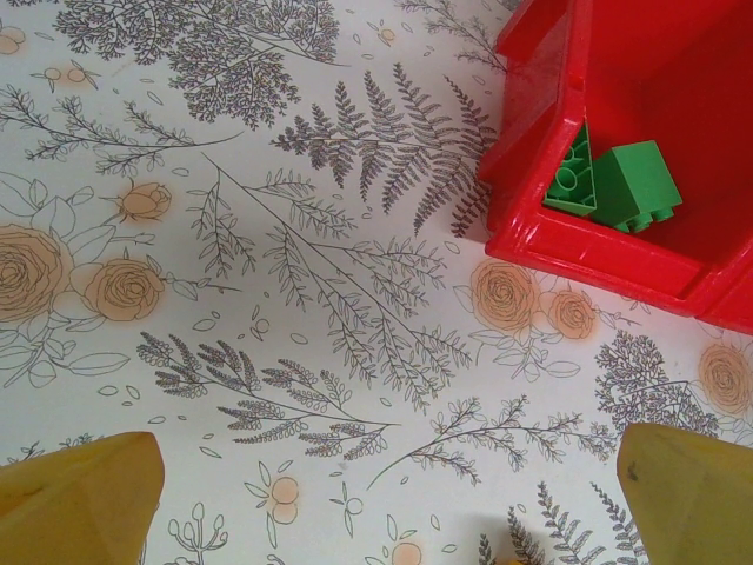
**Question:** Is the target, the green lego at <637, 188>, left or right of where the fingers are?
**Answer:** right

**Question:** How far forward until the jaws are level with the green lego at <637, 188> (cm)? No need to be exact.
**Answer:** 17 cm

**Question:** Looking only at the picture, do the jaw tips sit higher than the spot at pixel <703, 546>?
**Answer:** yes

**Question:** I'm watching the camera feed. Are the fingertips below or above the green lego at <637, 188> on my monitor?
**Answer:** below

